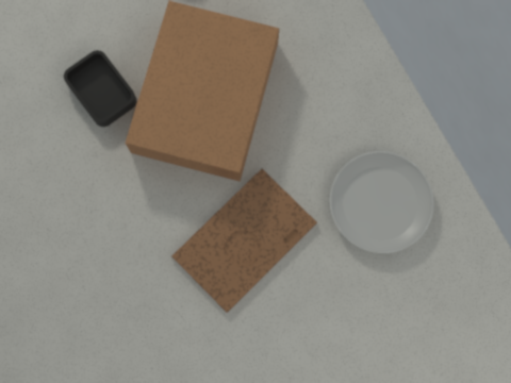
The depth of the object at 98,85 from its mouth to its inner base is 0.02 m.
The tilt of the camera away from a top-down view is 11°.
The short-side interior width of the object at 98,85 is 0.06 m.
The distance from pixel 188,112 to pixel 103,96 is 0.14 m.
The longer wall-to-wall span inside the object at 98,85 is 0.08 m.
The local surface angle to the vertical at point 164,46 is 90°.
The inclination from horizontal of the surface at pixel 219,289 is 0°.
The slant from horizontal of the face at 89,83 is 0°.
